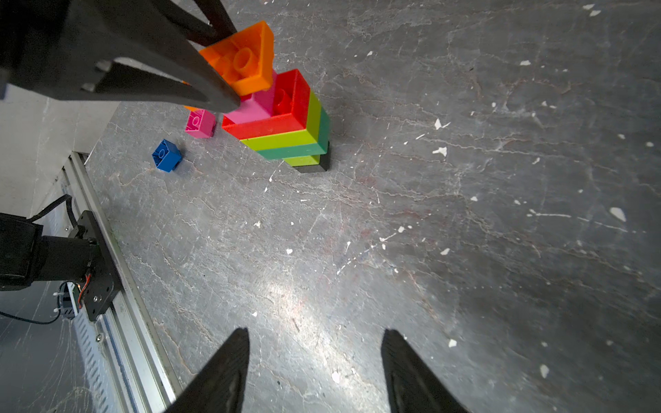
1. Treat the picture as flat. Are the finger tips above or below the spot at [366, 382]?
Above.
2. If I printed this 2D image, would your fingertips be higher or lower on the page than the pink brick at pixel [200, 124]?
Lower.
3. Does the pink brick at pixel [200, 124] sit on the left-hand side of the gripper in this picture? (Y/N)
Y.
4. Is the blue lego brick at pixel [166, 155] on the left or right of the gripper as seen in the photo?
Left.
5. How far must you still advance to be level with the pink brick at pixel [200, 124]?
0.272 meters.
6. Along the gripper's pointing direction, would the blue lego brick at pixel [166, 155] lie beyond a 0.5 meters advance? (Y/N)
N.
